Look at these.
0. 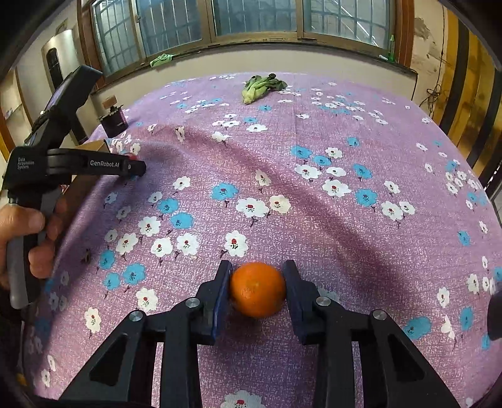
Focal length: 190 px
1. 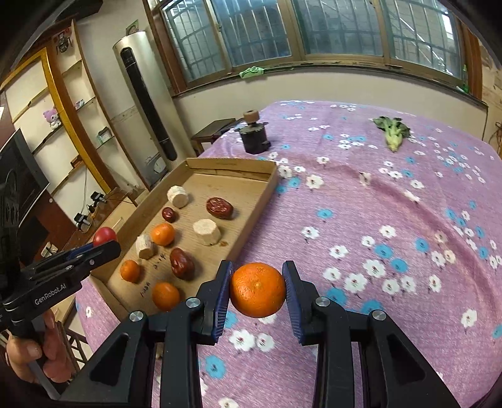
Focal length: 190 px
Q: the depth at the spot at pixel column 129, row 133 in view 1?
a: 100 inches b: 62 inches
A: b: 62 inches
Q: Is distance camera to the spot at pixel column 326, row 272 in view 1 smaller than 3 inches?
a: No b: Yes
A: a: No
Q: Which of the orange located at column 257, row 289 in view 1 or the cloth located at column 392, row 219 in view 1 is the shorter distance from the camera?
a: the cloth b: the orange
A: b: the orange
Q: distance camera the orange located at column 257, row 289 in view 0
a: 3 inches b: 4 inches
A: b: 4 inches
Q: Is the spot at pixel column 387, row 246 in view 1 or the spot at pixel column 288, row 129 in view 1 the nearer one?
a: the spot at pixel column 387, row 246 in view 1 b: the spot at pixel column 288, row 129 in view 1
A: a: the spot at pixel column 387, row 246 in view 1
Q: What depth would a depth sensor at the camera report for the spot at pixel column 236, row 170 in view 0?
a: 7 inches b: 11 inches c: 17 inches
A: a: 7 inches
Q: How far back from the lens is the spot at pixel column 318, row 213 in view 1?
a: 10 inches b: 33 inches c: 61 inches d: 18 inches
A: a: 10 inches
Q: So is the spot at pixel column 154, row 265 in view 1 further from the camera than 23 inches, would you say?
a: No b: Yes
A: a: No
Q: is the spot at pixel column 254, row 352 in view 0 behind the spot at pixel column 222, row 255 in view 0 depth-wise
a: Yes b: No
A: b: No
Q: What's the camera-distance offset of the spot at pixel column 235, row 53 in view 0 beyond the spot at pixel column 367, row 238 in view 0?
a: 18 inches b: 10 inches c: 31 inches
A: c: 31 inches
